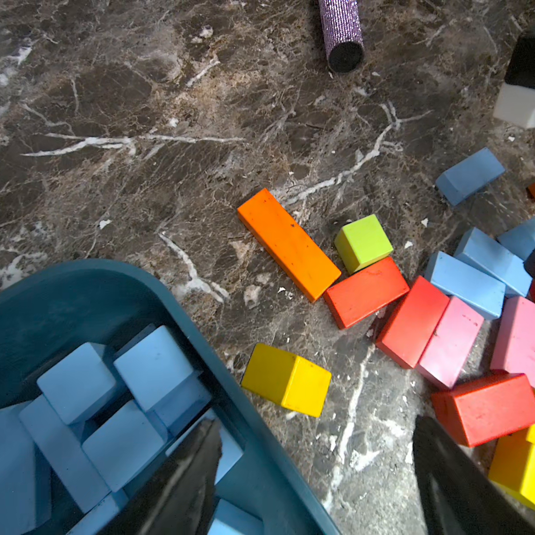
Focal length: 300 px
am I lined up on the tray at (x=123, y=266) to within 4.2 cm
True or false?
false
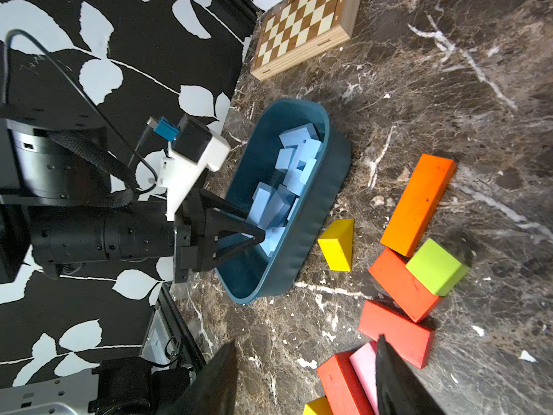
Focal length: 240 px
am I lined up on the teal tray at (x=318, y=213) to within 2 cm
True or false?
false
